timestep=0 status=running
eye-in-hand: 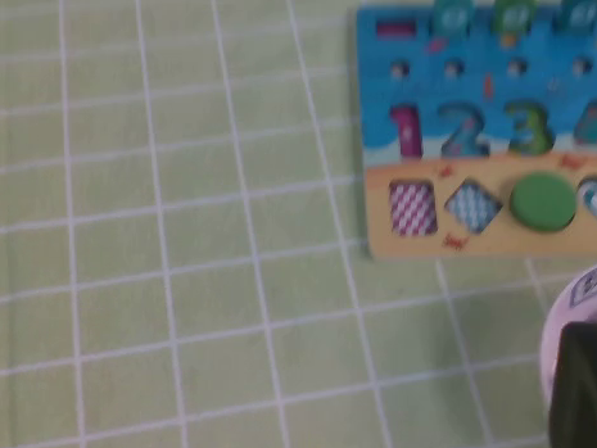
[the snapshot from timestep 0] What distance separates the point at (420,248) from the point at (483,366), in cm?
6.9

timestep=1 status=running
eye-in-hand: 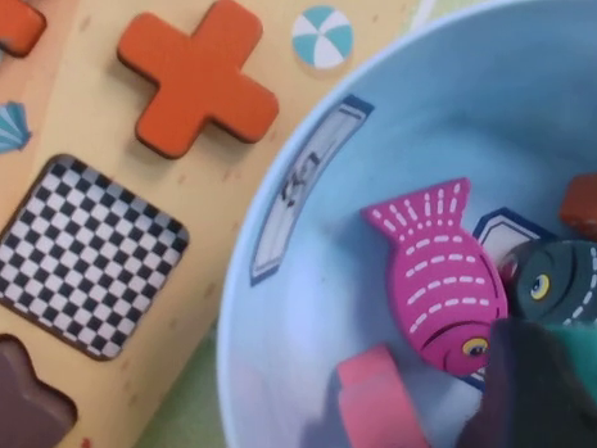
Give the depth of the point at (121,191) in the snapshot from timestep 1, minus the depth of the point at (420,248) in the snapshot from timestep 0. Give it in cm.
-24.6

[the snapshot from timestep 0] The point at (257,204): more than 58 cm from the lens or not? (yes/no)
no

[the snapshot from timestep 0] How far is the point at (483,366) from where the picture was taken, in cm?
38.8

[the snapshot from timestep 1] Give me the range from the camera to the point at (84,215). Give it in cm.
16.9

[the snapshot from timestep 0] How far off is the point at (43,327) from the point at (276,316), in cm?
11.8

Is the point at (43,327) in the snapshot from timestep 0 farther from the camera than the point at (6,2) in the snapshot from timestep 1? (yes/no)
yes

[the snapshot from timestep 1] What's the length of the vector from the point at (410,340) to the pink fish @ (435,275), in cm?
1.4

